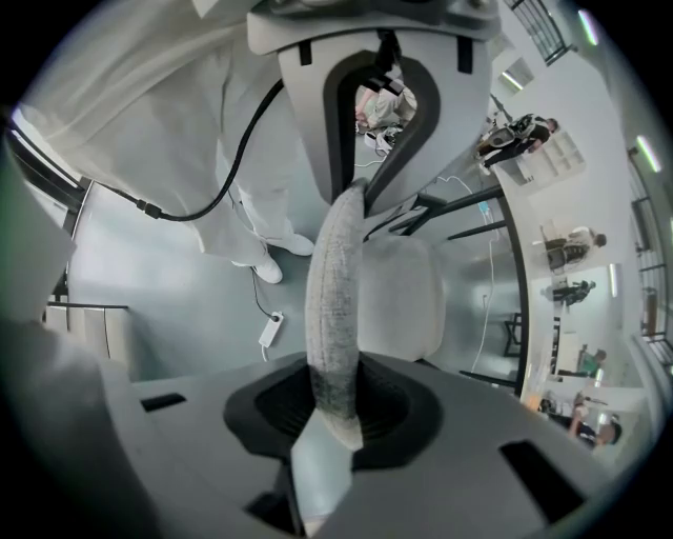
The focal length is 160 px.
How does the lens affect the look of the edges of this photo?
The view is a curved fisheye, with dark, blurred corners.
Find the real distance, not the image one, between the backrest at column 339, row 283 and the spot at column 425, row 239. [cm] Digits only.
138.7
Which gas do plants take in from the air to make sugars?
Carbon dioxide
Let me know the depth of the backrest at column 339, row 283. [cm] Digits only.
8.0
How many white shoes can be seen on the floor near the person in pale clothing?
Two
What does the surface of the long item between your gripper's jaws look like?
It looks like mottled grey woven fabric with a seam-like line along it.
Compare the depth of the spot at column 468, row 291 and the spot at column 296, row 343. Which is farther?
spot at column 468, row 291
